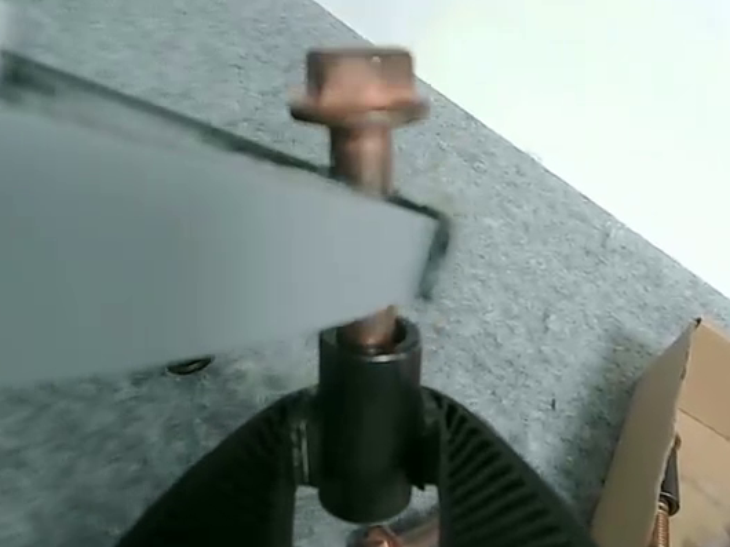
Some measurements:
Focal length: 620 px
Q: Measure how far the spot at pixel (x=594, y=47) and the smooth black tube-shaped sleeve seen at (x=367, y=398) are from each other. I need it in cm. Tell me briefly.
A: Just about 39.1 centimeters.
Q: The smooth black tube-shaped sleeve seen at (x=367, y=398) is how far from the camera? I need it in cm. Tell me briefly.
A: Around 10.9 centimeters.
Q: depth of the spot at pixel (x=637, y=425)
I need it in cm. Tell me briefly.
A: Close to 27.0 centimeters.
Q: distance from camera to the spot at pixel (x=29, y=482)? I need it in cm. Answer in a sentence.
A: The depth is 19.1 centimeters.
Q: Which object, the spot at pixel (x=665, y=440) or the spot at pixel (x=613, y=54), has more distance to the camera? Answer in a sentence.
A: It's the spot at pixel (x=613, y=54).
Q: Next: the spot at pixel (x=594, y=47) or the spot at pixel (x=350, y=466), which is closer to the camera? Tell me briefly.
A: The spot at pixel (x=350, y=466), it seems.
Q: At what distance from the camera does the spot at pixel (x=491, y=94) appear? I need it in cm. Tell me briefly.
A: About 47.9 centimeters.
